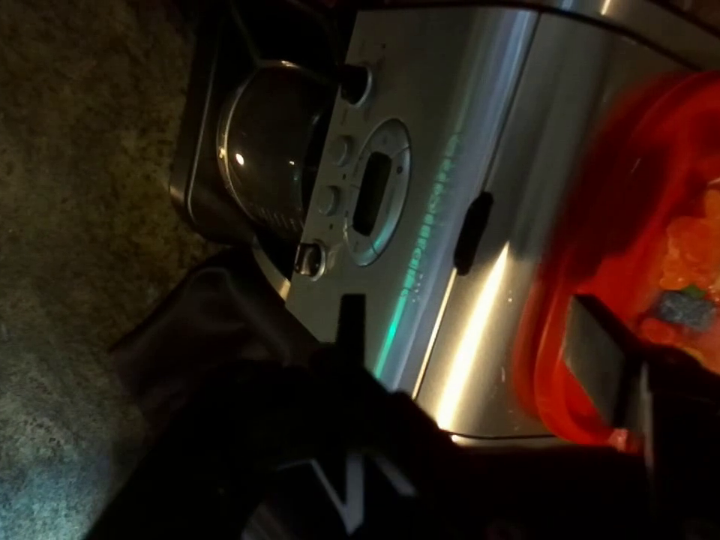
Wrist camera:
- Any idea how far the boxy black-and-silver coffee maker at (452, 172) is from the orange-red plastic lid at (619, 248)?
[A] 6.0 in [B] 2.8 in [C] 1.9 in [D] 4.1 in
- [B] 2.8 in
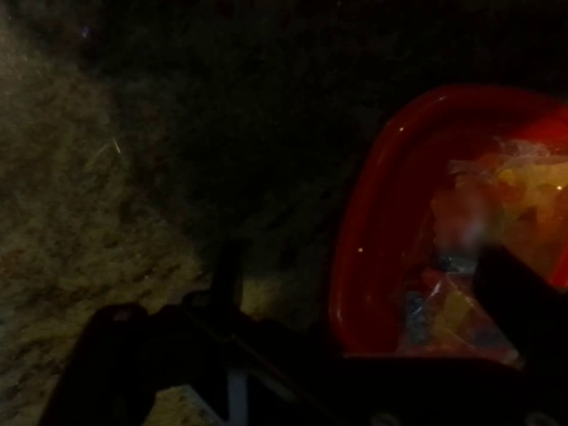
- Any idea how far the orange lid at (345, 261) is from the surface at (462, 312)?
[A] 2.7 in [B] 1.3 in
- [A] 2.7 in
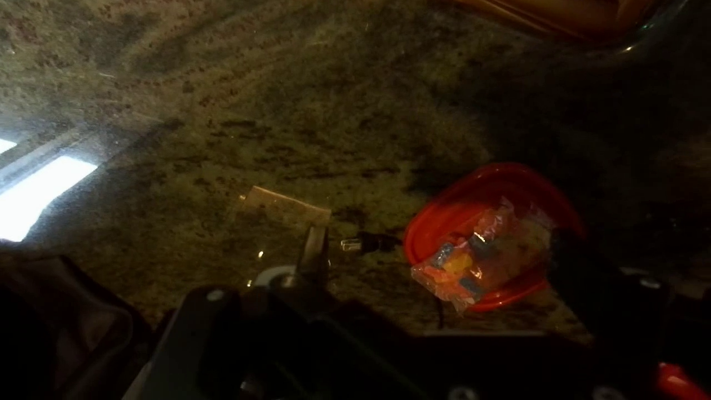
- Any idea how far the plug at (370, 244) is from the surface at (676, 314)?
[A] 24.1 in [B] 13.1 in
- [B] 13.1 in
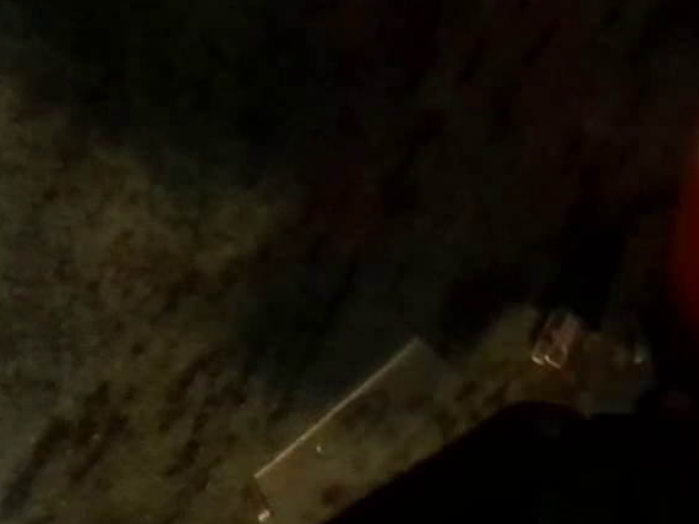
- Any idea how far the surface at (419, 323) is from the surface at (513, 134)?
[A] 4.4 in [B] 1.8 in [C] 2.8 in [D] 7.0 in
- [C] 2.8 in
